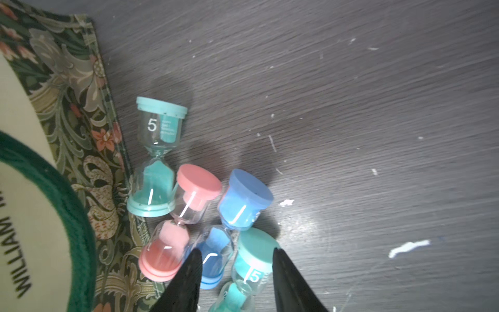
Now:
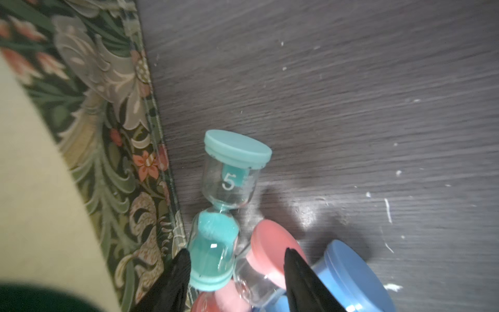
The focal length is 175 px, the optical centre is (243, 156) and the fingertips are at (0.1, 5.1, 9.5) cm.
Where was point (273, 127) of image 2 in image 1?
[192, 97]
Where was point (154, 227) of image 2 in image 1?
[109, 186]
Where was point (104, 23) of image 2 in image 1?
[68, 37]
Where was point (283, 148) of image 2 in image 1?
[201, 111]
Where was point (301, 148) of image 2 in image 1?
[212, 108]
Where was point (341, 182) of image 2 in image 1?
[240, 128]
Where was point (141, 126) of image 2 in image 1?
[98, 110]
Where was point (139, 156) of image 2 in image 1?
[97, 132]
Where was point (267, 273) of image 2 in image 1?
[192, 192]
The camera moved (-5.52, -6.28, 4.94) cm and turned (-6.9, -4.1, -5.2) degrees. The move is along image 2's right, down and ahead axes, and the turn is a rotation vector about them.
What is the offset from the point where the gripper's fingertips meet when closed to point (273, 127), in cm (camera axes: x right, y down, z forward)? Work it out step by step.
Match in image 1: (192, 97)
Lens distortion: small
With the camera's turn undone = (192, 97) rotated by (6.9, 4.1, 5.2) degrees = (210, 70)
Disparity in x = 210 - 273 = -63 px
Pixels from centre = 210 - 243 = -33 px
Depth = (focal length × move right - pixels from centre × move ahead) / disparity = (175 × (-5.52) - (-33) × 4.94) / (-63) = (-966 - (-163.02)) / (-63) = -802.98 / (-63) = 12.7 cm
Right of the camera = (x - centre x) × depth / focal length = (273 - 243) × 12.7 / 175 = 2.2 cm
Down from the camera = (y - centre y) × depth / focal length = (127 - 156) × 12.7 / 175 = -2.1 cm
From the fingertips = (right, down, depth) - fingertips = (2.2, -2.1, 12.7) - (0.1, 5.1, 9.5) = (2.1, -7.2, 3.2) cm
Would the fingertips close on that exact spot? no
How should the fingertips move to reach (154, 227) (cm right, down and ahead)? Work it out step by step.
Match in image 1: (109, 186)
Lens distortion: small
With the camera's turn undone = (109, 186) rotated by (6.9, 4.1, 5.2) degrees = (128, 153)
Disparity in y = 153 - 227 = -74 px
Pixels from centre = 153 - 156 = -3 px
Depth = (focal length × move down - pixels from centre × move ahead) / disparity = (175 × (-6.28) - (-3) × 4.94) / (-74) = (-1099 - (-14.82)) / (-74) = -1084.18 / (-74) = 14.7 cm
Right of the camera ≈ -7.5 cm
Down from the camera ≈ 5.5 cm
From the fingertips = (right, down, depth) - fingertips = (-7.5, 5.5, 14.7) - (0.1, 5.1, 9.5) = (-7.6, 0.4, 5.2) cm
Would the fingertips close on that exact spot? no
